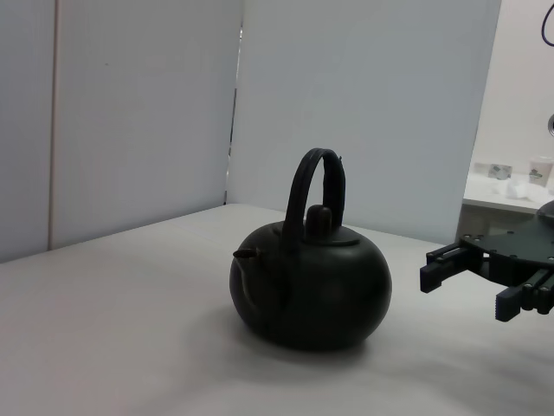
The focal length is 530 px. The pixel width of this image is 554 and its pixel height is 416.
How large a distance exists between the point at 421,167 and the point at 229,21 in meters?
0.389

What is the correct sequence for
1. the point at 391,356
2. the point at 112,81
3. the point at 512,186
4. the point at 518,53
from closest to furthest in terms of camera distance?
the point at 391,356, the point at 112,81, the point at 512,186, the point at 518,53

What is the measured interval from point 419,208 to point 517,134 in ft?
5.652

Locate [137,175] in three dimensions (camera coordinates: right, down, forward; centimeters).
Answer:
(-18.2, -4.7, 72.0)

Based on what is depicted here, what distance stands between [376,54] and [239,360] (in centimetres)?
59.4

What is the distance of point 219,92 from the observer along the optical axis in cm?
87.7

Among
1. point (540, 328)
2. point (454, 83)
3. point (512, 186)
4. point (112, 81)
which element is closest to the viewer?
point (540, 328)

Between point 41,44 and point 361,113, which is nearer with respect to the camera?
point 41,44

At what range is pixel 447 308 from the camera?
54.4 centimetres

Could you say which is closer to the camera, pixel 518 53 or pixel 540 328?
pixel 540 328

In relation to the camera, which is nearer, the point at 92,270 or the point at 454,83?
the point at 92,270

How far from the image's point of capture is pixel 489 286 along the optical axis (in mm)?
635

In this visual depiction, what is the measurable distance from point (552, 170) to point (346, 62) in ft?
5.061

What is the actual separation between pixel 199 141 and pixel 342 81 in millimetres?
251

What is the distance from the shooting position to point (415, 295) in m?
0.574

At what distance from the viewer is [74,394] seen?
0.329 metres

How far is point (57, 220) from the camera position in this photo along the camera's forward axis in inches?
23.79

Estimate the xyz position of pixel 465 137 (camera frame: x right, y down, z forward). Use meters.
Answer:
(0.295, -0.111, 0.808)

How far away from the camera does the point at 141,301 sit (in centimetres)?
48.2

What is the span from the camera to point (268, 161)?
932 mm

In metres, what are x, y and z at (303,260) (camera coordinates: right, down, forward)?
(0.024, 0.037, 0.390)

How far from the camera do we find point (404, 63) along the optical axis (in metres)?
0.818

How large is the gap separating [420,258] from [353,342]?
13.51 inches
